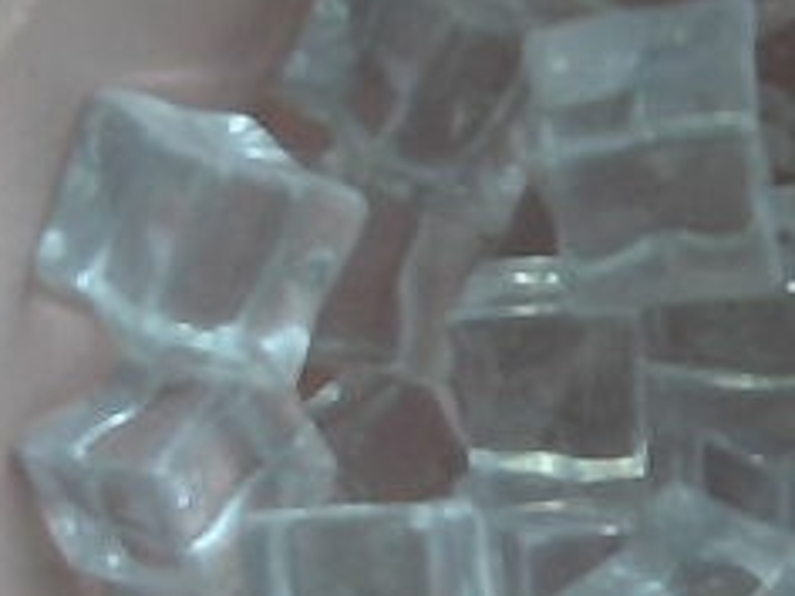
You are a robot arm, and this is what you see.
Tell me if the ice at (193, 237) would slide into a 47 mm opening without touching the sides.
Yes

How far back from the lens is the ice at (193, 237)? In mm, please. A rough figure will do.
164 mm

